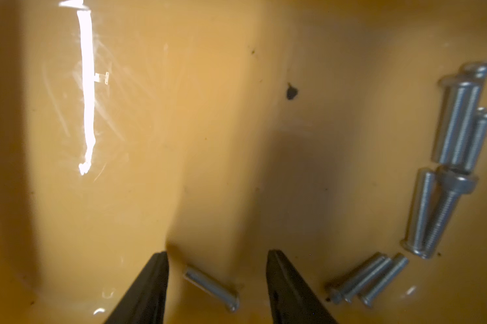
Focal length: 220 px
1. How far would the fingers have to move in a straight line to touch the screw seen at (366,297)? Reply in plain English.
Around 8.4 centimetres to the screw seen at (366,297).
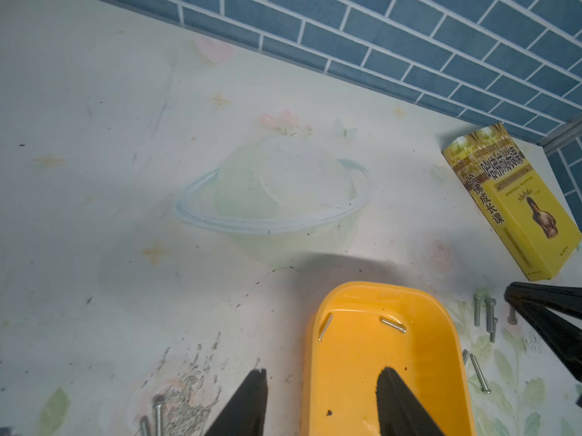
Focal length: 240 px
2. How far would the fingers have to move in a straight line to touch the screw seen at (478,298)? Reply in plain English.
Around 38.2 centimetres to the screw seen at (478,298).
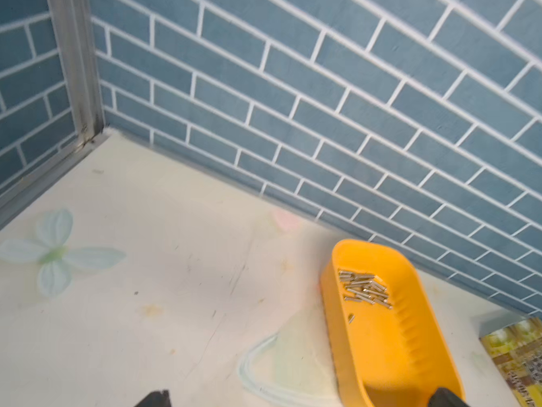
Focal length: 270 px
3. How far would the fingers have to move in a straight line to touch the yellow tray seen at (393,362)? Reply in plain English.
Around 37.8 centimetres to the yellow tray seen at (393,362).
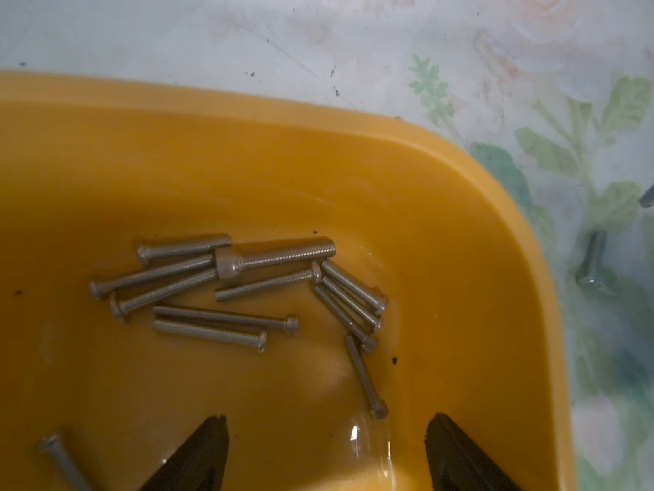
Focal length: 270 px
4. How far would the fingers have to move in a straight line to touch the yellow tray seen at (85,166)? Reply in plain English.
Around 10.0 centimetres to the yellow tray seen at (85,166).
